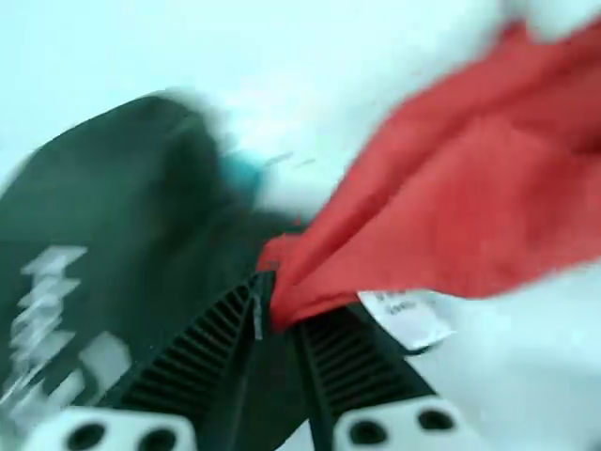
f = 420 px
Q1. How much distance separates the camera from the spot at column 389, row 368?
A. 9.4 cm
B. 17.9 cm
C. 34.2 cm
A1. A

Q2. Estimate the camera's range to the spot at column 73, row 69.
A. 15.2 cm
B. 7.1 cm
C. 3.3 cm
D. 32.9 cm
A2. D

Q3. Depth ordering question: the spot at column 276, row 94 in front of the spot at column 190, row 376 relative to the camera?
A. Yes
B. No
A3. B

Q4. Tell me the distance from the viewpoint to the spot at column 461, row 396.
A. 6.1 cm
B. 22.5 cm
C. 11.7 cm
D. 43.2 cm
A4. B

